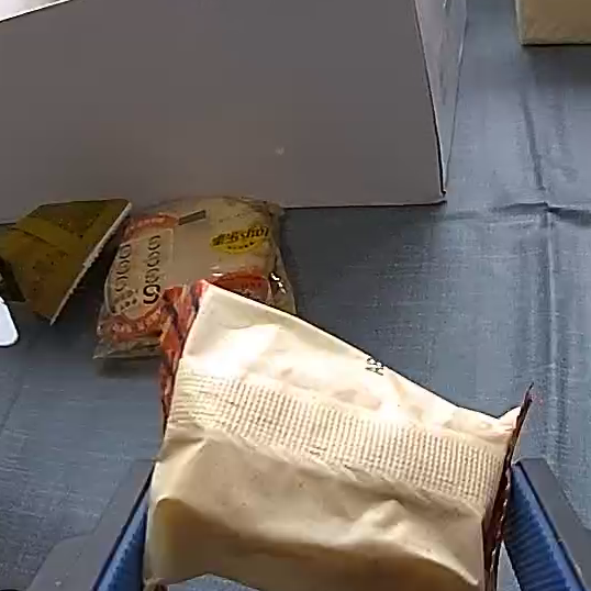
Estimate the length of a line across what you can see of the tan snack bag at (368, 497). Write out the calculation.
Actual size ≈ 6.0 cm
Endpoints: (164, 434), (500, 539)
Apparent size = sqrt((500 - 164)^2 + (539 - 434)^2) = 352 px
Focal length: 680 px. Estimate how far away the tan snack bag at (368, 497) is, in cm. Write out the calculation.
Depth = focal length * actual size / apparent size = 680 * 6.0 / 352 = 11.6 cm
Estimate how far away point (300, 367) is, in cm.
12.1
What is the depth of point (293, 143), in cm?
28.3
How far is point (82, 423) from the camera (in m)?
0.25
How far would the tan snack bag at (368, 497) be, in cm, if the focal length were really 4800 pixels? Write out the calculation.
Depth = focal length * actual size / apparent size = 4800 * 6.0 / 352 = 81.8 cm
